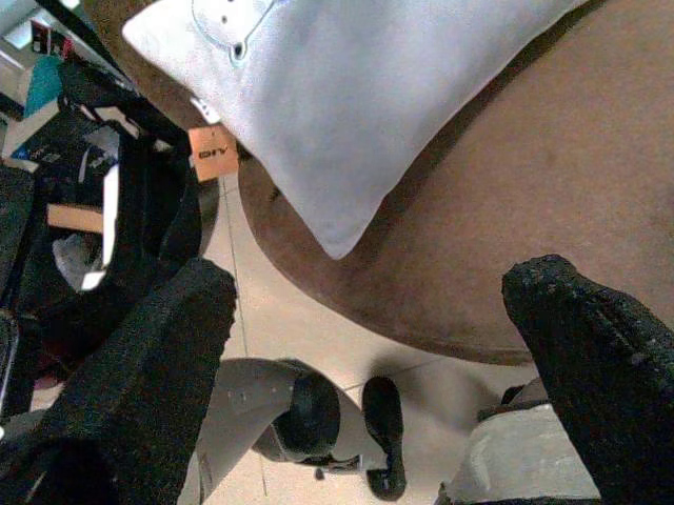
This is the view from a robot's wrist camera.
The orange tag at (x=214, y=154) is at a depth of 40.9cm.
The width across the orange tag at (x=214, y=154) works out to 4.4cm.
